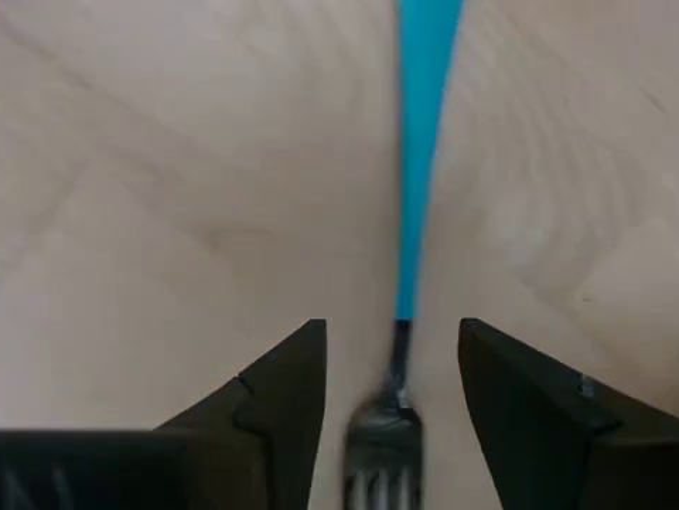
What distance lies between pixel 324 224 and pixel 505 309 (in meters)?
0.058

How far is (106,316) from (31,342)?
2.1cm

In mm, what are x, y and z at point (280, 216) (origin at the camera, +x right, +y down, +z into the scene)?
(-15, -10, 119)

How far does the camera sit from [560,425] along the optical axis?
2.50 inches

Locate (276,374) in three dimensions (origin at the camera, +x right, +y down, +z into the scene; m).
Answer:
(-0.010, 0.020, 0.075)

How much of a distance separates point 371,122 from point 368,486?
10.6cm

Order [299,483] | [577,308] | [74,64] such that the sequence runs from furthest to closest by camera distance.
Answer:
1. [577,308]
2. [74,64]
3. [299,483]

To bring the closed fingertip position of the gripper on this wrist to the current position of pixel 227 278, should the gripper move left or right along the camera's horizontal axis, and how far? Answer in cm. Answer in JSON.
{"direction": "left", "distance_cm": 4.2}

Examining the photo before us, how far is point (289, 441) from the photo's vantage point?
0.222ft

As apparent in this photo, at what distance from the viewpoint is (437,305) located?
128 millimetres

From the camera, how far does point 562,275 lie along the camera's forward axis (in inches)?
5.10

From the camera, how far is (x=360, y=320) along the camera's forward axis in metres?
0.128

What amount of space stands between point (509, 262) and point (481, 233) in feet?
0.041

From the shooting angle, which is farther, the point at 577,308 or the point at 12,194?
the point at 577,308

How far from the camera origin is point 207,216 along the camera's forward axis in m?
0.117

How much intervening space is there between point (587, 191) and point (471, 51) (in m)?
0.050

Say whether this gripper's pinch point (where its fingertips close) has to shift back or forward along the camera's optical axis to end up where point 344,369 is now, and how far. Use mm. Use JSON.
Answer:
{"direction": "forward", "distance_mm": 22}

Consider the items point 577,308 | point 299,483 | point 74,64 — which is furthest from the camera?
point 577,308

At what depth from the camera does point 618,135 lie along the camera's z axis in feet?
0.397

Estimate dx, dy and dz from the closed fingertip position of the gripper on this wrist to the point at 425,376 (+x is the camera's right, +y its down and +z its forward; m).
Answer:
(0.013, 0.017, 0.025)

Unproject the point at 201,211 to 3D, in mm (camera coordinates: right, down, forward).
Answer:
(-35, -11, 116)

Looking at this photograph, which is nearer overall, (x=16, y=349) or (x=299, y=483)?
(x=299, y=483)

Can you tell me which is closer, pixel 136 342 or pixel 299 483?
pixel 299 483

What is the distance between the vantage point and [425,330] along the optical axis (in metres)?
0.130

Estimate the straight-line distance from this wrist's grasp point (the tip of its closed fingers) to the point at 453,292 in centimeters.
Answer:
2.8

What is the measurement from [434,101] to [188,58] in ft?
0.197

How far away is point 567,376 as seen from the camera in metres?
0.074
